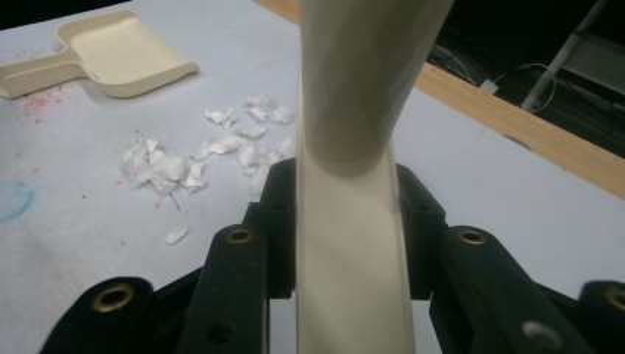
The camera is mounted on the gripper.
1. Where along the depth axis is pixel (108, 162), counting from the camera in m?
0.277
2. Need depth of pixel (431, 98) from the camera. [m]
0.368
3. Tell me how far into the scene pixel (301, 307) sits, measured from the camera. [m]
0.074
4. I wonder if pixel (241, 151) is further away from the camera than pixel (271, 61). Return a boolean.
false
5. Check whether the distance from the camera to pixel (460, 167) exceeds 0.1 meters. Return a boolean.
true
